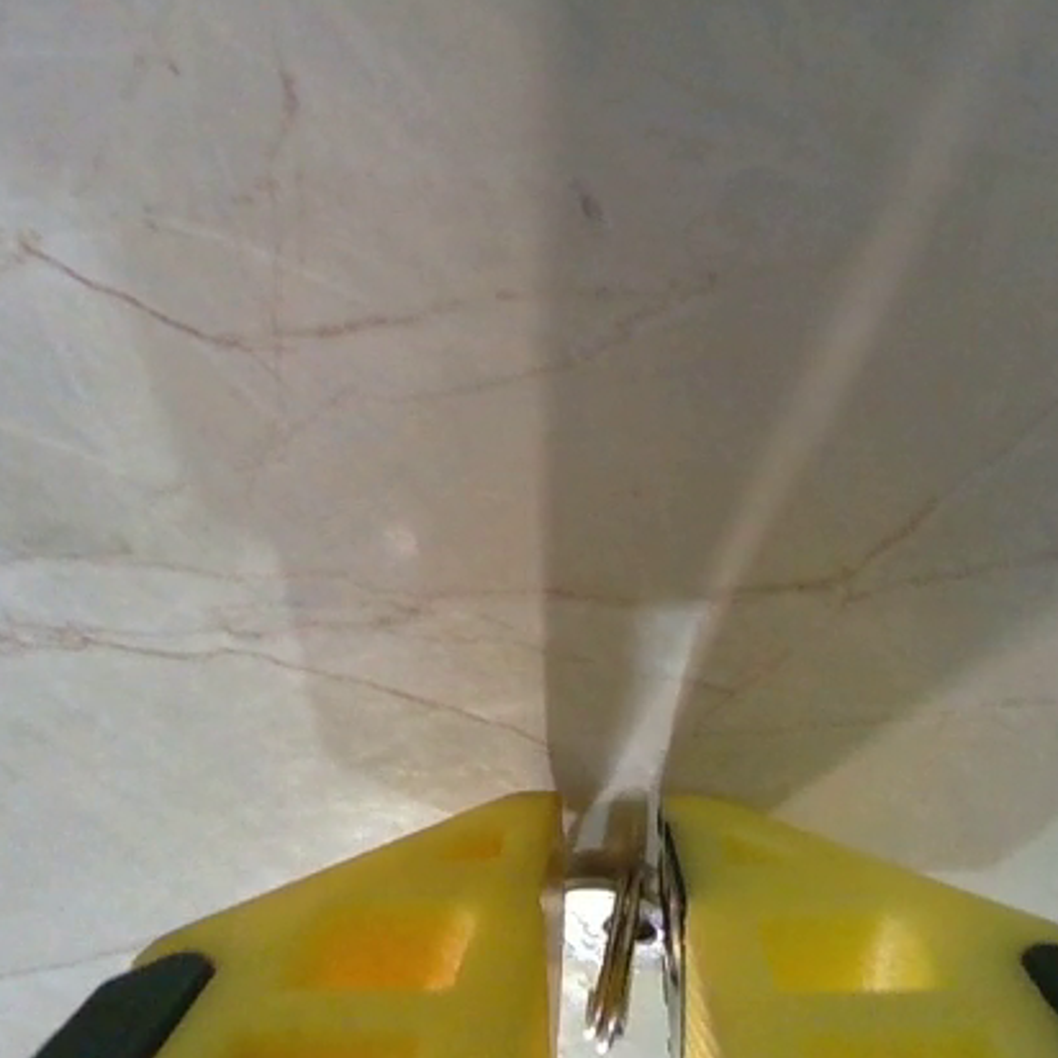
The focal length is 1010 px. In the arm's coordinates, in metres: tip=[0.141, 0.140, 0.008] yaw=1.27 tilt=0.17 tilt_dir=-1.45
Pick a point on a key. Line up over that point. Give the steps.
Key: pixel (615, 938)
Where the gripper would land: (613, 840)
Gap right in the picture: about 0.000 m
Gap up in the picture: about -0.010 m
Picture right, in the arm's axes = (cos(yaw), sin(yaw)) = (cos(1.27), sin(1.27)) = (0.296, 0.955)
Picture up, in the arm's axes = (-sin(yaw), cos(yaw)) = (-0.955, 0.296)
Move = gap right * picture right + gap up * picture up = 0.000 * (0.296, 0.955) + (-0.010) * (-0.955, 0.296) = (0.010, -0.003) m
New position = tip + move = (0.141, 0.140) + (0.010, -0.003) = (0.151, 0.137) m
Distance to move = sqrt(0.010^2 + (-0.003)^2) = 0.010 m
Lined up already (within 0.02 m)? 0.010 < 0.02, so yes
